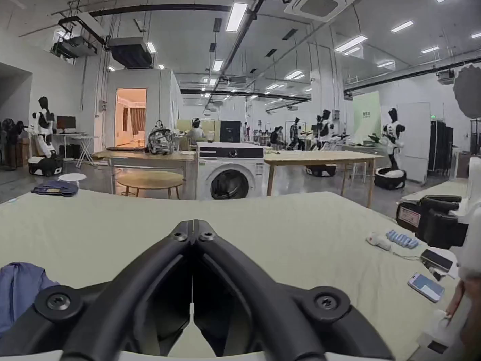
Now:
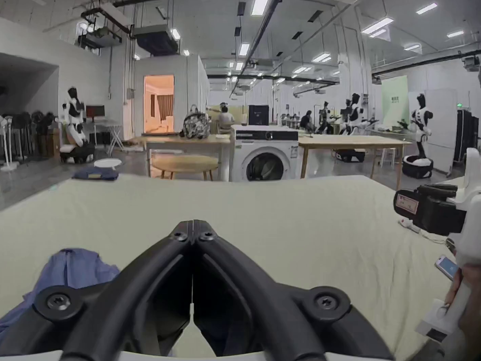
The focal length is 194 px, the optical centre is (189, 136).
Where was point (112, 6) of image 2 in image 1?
[89, 16]
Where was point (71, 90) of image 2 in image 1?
[42, 100]
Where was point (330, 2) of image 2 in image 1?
[304, 21]
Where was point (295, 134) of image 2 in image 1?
[260, 151]
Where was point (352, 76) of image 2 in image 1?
[324, 92]
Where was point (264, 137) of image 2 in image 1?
[228, 155]
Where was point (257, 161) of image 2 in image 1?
[223, 178]
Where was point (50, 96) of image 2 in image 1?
[22, 104]
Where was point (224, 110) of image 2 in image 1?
[195, 125]
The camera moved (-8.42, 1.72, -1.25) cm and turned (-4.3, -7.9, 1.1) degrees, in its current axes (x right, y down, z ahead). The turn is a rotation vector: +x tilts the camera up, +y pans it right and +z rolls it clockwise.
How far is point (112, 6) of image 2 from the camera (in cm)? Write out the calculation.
Match in image 1: (89, 16)
Lens distortion: too large to triangulate
Estimated depth ≈ 346.6 cm
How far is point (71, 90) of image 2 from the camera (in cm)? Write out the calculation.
Match in image 1: (42, 100)
Lens distortion: too large to triangulate
Estimated depth ≈ 341.4 cm
